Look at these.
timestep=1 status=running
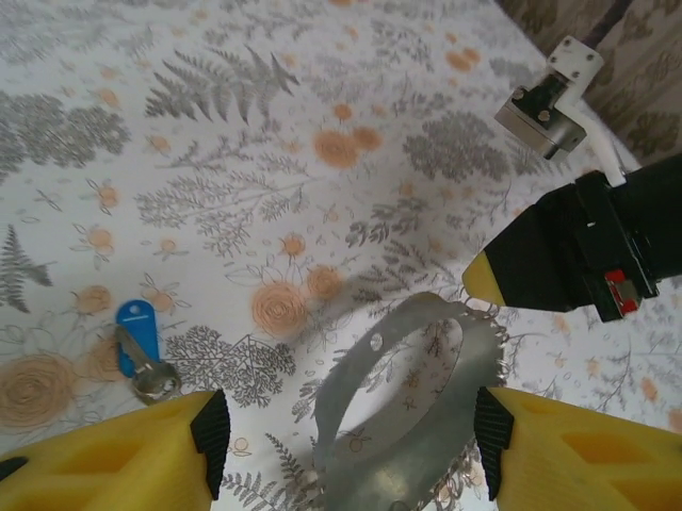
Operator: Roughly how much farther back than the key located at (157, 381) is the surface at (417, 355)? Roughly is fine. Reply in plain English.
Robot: The camera's distance to the surface at (417, 355) is greater than its distance to the key located at (157, 381) by 8cm.
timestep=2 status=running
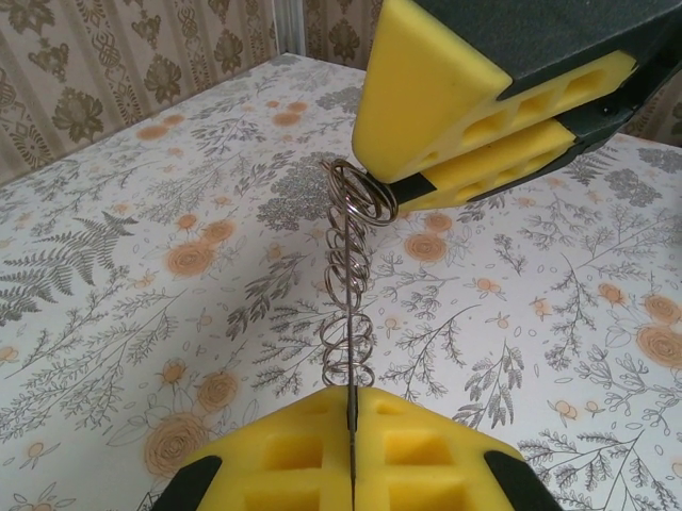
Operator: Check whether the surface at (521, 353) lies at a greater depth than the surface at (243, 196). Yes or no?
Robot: no
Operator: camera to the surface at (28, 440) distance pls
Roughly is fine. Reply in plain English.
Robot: The camera sees the surface at (28, 440) at a depth of 27cm.
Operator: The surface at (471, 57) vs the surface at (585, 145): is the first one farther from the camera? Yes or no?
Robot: no
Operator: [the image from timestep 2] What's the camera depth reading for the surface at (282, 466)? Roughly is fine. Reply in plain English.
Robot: The distance between the lens and the surface at (282, 466) is 8cm.
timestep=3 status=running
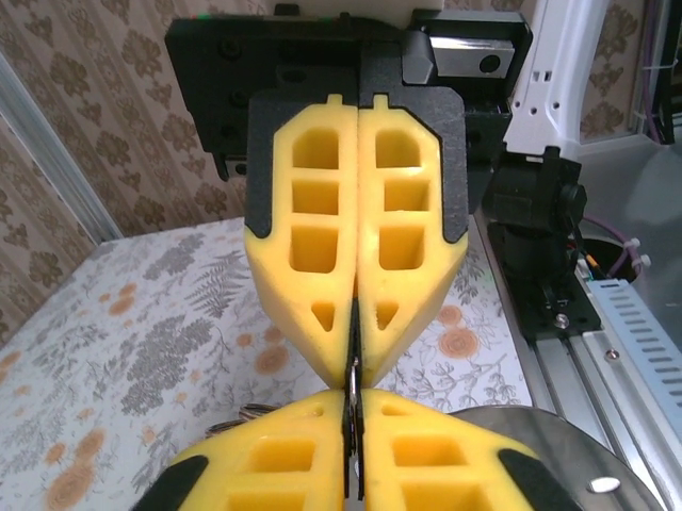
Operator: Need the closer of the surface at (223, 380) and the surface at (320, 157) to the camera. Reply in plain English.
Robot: Of the surface at (223, 380) and the surface at (320, 157), the lower depth value goes to the surface at (320, 157).
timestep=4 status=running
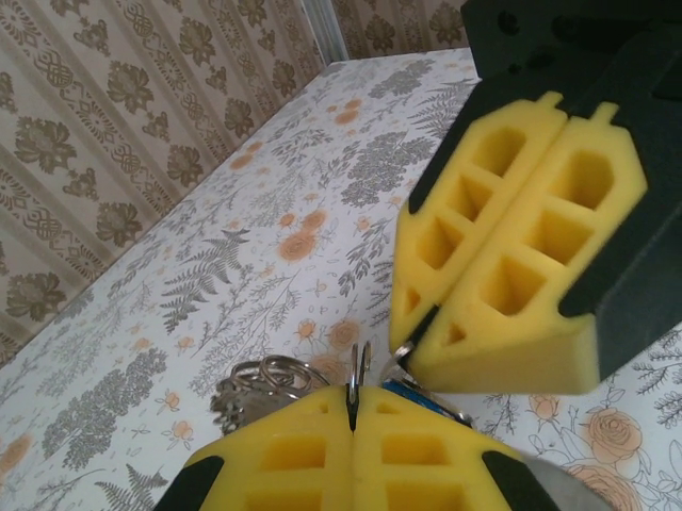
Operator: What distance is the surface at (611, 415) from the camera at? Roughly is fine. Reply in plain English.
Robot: The surface at (611, 415) is at a depth of 25cm.
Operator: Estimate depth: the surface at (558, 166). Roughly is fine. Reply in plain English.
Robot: The surface at (558, 166) is at a depth of 8cm.
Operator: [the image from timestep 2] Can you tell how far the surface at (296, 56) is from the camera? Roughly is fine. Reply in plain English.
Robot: The surface at (296, 56) lies at roughly 77cm from the camera.
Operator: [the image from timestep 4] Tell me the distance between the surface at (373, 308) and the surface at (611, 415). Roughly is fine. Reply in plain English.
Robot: The real-world distance between the surface at (373, 308) and the surface at (611, 415) is approximately 19cm.
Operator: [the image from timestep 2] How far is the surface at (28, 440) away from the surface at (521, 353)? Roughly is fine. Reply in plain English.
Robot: The segment joining the surface at (28, 440) and the surface at (521, 353) has a length of 34cm.
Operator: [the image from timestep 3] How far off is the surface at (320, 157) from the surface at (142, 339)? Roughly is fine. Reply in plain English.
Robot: The distance from the surface at (142, 339) to the surface at (320, 157) is 53cm.
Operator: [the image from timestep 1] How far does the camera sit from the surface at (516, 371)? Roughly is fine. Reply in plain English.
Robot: The estimated depth of the surface at (516, 371) from the camera is 34cm.
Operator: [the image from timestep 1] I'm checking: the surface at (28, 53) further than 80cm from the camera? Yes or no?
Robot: no
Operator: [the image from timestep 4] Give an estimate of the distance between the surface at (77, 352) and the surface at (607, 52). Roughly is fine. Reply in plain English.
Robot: The estimated distance from the surface at (607, 52) to the surface at (77, 352) is 54cm.
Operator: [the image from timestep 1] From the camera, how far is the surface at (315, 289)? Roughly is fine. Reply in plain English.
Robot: The surface at (315, 289) has a depth from the camera of 31cm.
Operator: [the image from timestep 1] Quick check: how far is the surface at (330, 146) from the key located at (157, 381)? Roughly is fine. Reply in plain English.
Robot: The distance from the surface at (330, 146) to the key located at (157, 381) is 25cm.
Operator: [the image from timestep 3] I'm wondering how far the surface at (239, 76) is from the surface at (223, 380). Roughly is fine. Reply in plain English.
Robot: The Euclidean distance from the surface at (223, 380) to the surface at (239, 76) measures 40cm.
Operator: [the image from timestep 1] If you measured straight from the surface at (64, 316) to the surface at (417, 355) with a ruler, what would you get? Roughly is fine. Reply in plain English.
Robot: Taking depth into account, the surface at (64, 316) and the surface at (417, 355) are 24cm apart.
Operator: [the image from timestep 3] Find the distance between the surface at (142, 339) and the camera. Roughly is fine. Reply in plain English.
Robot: The surface at (142, 339) sits 54cm from the camera.
